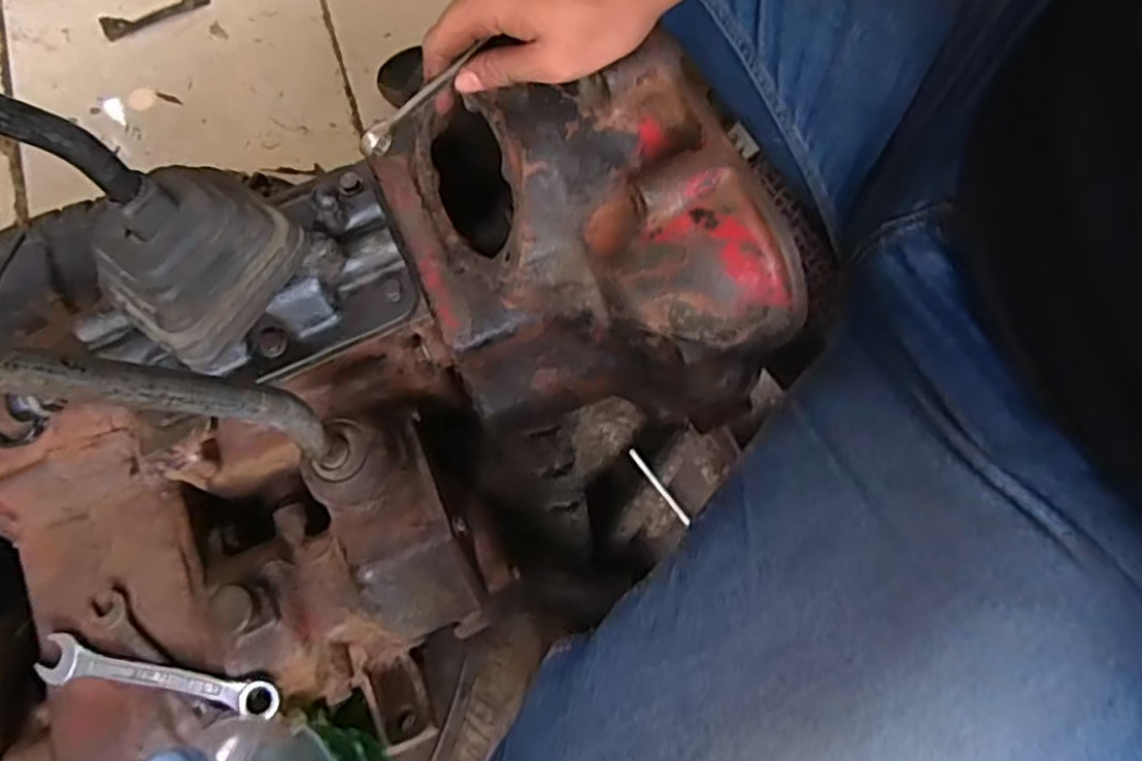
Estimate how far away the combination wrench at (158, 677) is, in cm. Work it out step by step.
Edges: (37, 663), (281, 703)
Actual size parallel to the image plane ≈ 15.0 cm
Apparent size = sqrt((281 - 37)^2 + (703 - 663)^2) = 247 px
Focal length ≈ 720 px
Distance from the camera = focal length * actual size / apparent size = 720 * 15.0 / 247 = 43.7 cm
